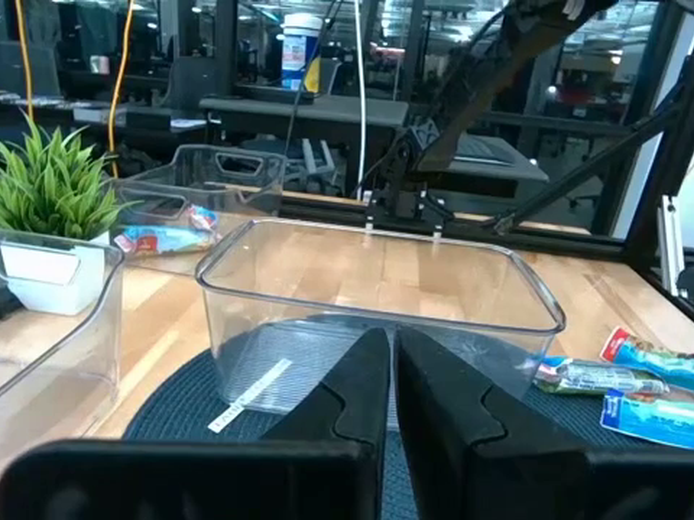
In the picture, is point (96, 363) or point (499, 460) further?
point (96, 363)

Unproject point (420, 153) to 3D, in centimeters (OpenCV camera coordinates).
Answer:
(10.4, -15.2, 67.6)

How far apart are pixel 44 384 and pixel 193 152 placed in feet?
1.737

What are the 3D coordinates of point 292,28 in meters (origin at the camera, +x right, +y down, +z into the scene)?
(-0.147, -0.625, 1.258)

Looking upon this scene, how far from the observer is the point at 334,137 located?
103.4 cm

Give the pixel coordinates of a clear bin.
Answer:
(373, 282)

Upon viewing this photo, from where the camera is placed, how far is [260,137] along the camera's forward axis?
111.7 centimetres

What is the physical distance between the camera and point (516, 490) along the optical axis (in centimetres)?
4.6

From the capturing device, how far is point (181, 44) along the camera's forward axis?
6.807ft

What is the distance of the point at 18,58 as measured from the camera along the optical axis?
213.5 cm

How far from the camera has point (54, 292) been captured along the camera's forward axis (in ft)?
1.376

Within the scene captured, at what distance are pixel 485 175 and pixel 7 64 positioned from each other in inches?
92.95

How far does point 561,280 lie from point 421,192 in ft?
0.795

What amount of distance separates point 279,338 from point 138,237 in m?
0.334

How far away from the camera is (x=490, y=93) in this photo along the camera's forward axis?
23.49 inches

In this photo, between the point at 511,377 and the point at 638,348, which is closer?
the point at 511,377

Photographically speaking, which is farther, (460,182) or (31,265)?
(460,182)

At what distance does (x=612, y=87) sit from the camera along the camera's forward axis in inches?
100.89
